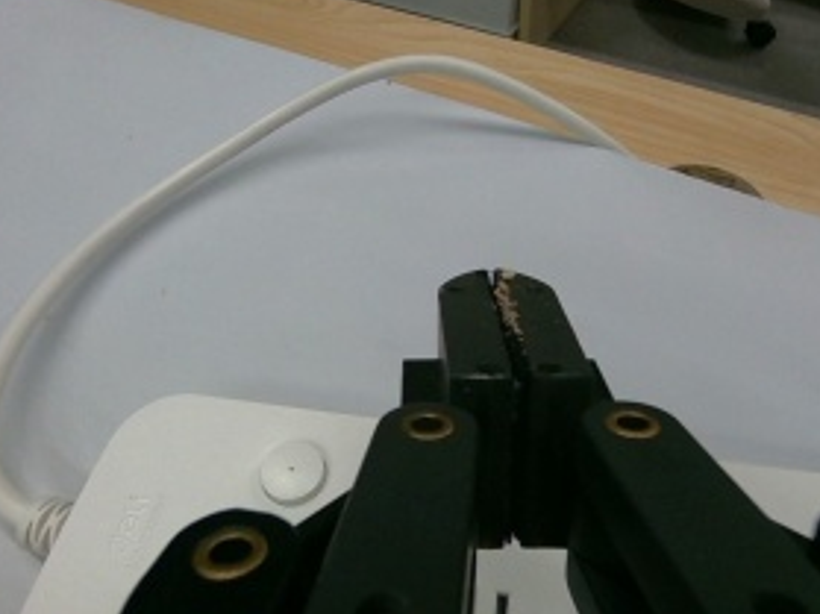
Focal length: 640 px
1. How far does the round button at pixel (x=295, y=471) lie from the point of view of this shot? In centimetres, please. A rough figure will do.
Approximately 14 centimetres.
